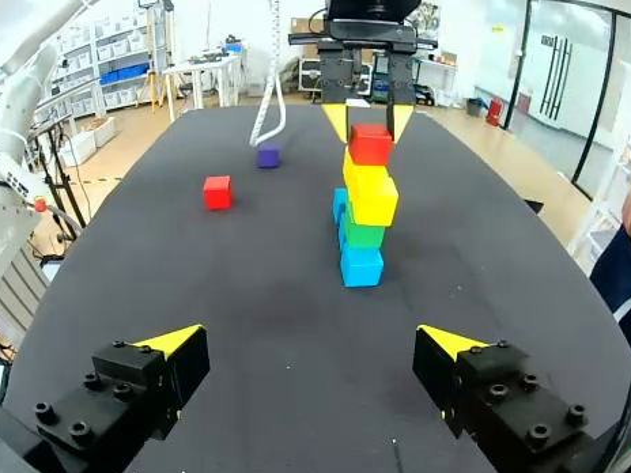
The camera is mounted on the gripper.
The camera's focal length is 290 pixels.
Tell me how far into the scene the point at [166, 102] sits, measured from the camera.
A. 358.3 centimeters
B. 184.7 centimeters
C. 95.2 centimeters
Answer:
A
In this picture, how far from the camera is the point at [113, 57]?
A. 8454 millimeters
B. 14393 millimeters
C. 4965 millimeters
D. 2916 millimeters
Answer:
D
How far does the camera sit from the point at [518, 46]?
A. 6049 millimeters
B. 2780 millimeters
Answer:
B
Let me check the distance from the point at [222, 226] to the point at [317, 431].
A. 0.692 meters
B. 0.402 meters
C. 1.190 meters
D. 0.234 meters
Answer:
D
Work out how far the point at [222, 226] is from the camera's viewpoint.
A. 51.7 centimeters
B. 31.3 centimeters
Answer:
B
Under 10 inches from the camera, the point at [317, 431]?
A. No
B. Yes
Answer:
B
